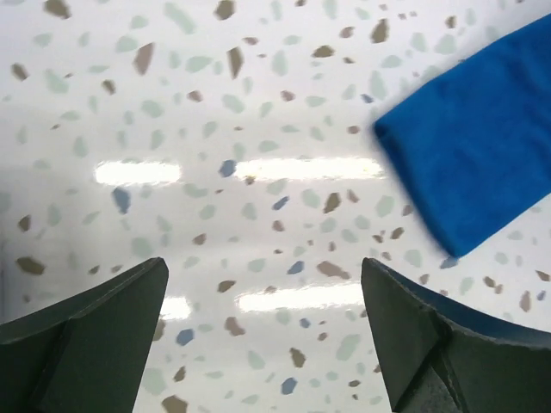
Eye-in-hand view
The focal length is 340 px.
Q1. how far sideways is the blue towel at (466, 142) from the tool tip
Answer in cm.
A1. For the blue towel: 18.5cm to the right.

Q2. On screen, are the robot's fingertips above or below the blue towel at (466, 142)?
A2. In the picture, the robot's fingertips are below the blue towel at (466, 142).

